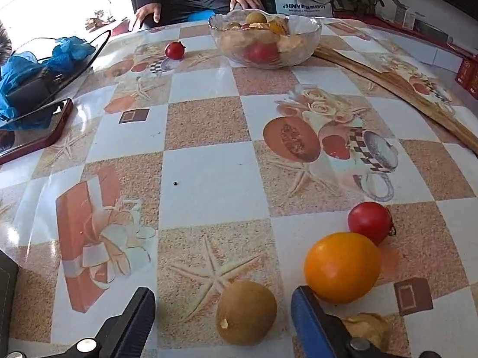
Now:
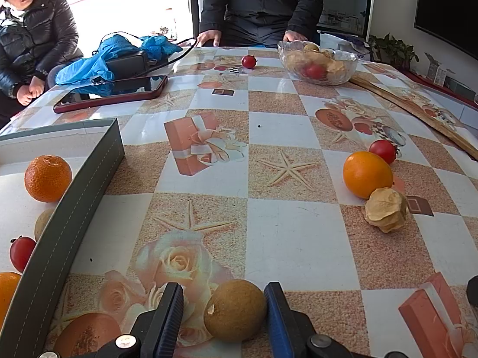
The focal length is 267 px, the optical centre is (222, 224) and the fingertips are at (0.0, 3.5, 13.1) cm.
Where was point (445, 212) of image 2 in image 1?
[449, 291]
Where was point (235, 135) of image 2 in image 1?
[141, 211]
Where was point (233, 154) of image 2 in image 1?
[135, 257]
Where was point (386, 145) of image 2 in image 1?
[375, 209]
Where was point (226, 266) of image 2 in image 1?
out of view
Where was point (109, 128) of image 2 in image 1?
out of view
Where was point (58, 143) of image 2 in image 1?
out of view
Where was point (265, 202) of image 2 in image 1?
out of view
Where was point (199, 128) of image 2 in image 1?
[95, 205]
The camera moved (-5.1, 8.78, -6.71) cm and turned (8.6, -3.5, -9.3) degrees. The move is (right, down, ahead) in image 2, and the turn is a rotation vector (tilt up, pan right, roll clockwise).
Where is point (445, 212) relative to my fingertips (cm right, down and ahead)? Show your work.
Same point in image 1: (449, 291)
Lens distortion: too large to triangulate
Depth by eye ≈ 16.2 cm
Right of the camera ≈ 18.4 cm
Down from the camera ≈ -1.0 cm
Offset = (right, down, depth) - fingertips = (18.4, -1.0, 16.2) - (0.0, 3.5, 13.1) = (18.4, -4.5, 3.1) cm
Would closing now pinch that exact spot? no
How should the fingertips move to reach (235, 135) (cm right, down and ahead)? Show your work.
Same point in image 1: (141, 211)
Lens distortion: small
Without the rotation = (141, 211) rotated by (-8.6, 3.5, 9.3) degrees = (158, 239)
Parallax in y = 239 - 135 = 104 px
Pixels from centre = 239 - 224 = 15 px
Depth = (focal length × move down - pixels from centre × move ahead) / parallax = (267 × 8.78 - 15 × (-6.71)) / 104 = (2344.26 - (-100.65)) / 104 = 2444.91 / 104 = 23.5 cm
Right of the camera ≈ 1.3 cm
Down from the camera ≈ -8.3 cm
Offset = (right, down, depth) - fingertips = (1.3, -8.3, 23.5) - (0.0, 3.5, 13.1) = (1.3, -11.8, 10.4) cm
Would closing now pinch that exact spot? no
